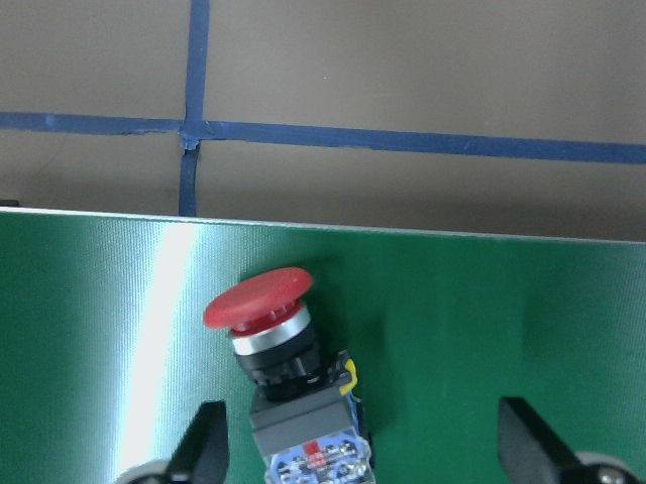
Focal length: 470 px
Prompt: I'm curious how long the red mushroom-capped push-button is. Answer in a sentence.
Response: It's 4.0 cm long.

